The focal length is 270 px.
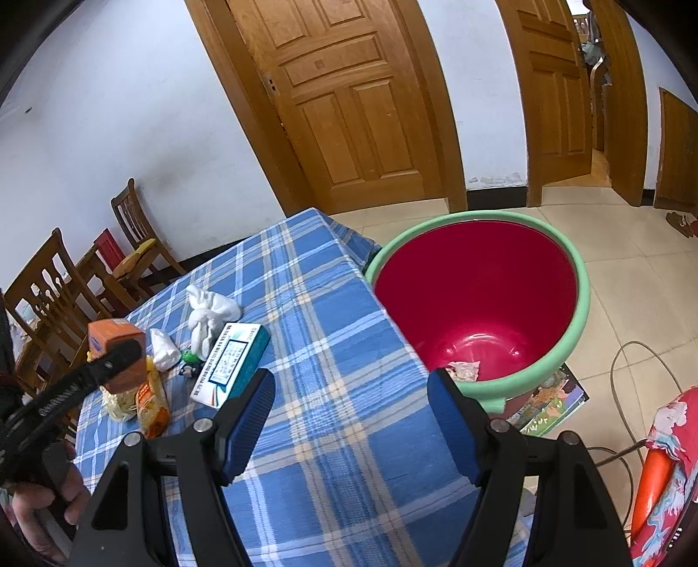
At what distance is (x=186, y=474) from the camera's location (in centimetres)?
5.1

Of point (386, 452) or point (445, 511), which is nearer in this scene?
point (445, 511)

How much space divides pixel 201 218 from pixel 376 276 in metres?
1.643

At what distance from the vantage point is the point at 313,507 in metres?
0.133

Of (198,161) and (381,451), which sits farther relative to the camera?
(198,161)

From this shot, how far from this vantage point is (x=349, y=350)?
0.706ft

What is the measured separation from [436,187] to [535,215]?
0.597 meters

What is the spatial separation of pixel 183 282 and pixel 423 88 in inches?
53.24

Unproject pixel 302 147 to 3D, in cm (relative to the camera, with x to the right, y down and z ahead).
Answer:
(-27.1, -90.7, 135.2)

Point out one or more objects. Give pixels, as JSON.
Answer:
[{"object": "bin", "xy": [580, 305]}]

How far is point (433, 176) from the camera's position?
53.11 inches

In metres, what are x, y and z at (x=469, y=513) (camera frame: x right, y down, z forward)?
(0.067, 0.117, 0.104)

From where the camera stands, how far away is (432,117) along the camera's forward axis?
3.383 ft

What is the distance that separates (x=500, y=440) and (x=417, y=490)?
0.091m

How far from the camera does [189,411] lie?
0.216m

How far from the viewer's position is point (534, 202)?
110.5 centimetres

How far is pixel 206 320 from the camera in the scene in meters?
0.257

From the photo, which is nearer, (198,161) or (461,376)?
(461,376)
